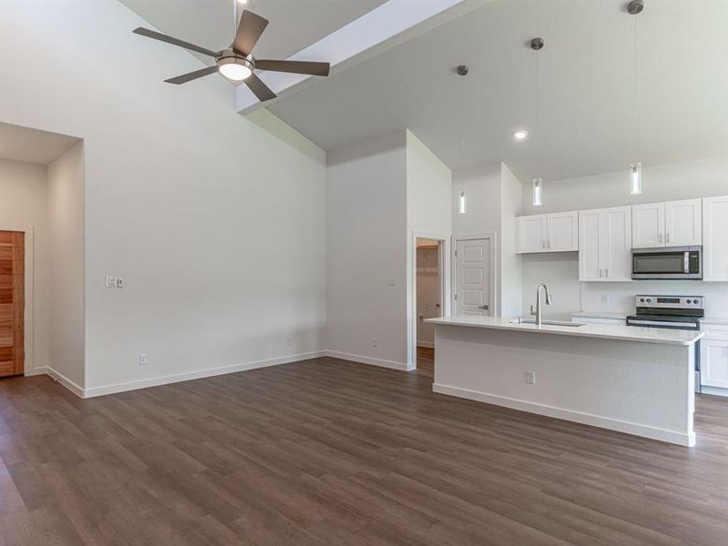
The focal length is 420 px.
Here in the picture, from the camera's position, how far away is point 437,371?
5043mm

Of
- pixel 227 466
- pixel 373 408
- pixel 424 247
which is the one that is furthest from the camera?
pixel 424 247

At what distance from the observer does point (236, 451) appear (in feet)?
10.9

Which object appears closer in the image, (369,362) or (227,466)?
(227,466)

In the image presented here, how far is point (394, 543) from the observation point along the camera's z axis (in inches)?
85.5

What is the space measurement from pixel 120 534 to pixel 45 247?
17.4ft

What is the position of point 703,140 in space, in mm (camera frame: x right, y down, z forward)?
(4106, -1603, 5199)

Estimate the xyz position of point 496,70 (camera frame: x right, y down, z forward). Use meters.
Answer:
(1.43, -2.19, 4.60)

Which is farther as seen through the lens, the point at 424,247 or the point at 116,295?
the point at 424,247

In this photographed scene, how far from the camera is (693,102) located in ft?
15.1

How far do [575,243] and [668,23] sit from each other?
3.17 meters

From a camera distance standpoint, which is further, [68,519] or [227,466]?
[227,466]

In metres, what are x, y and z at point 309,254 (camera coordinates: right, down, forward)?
(-0.92, -0.32, 7.09)

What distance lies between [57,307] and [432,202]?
18.4 feet

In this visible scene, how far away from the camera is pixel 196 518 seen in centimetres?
239

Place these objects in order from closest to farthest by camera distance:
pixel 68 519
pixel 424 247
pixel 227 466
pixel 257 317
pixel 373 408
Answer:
pixel 68 519
pixel 227 466
pixel 373 408
pixel 257 317
pixel 424 247

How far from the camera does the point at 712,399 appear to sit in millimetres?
4884

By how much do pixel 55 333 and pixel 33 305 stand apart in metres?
0.65

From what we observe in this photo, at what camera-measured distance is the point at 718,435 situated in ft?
12.3

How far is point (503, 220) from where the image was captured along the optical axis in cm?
661

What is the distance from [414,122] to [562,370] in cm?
377

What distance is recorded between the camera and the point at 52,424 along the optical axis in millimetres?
3904

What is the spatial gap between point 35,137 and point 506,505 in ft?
19.3
